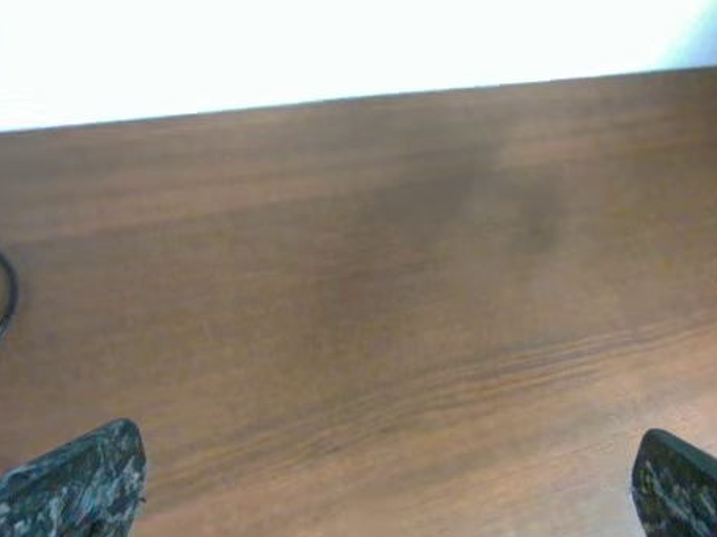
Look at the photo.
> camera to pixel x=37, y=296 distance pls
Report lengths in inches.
Depth: 19.4 inches.
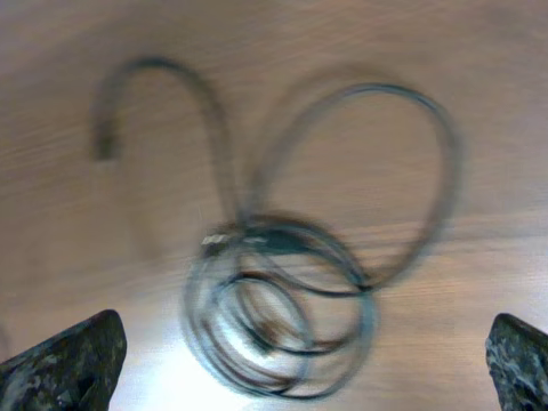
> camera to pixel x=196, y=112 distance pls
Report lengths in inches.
Depth: 13.6 inches.
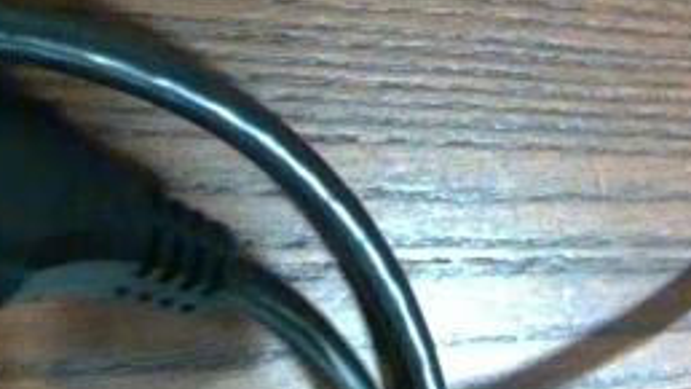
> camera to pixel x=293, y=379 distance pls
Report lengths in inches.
Depth: 4.6 inches.
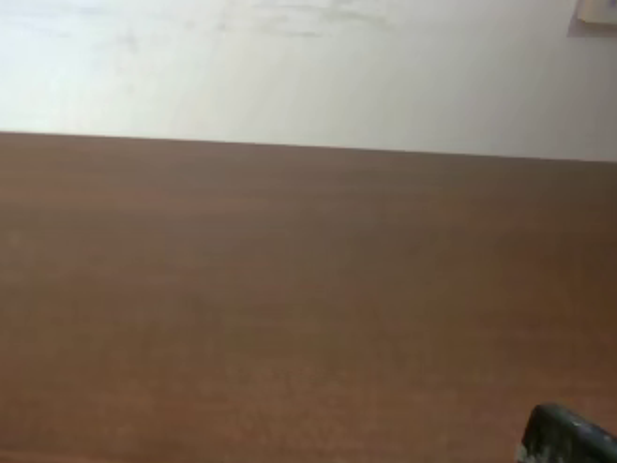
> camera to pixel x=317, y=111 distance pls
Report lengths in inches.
Depth: 24.6 inches.
